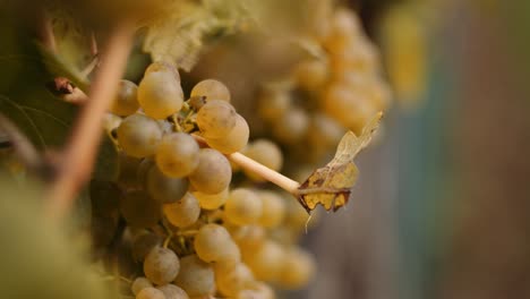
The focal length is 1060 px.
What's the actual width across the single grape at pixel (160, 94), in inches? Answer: about 0.5 in
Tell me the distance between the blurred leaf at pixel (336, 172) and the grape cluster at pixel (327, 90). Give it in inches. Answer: about 8.7 in
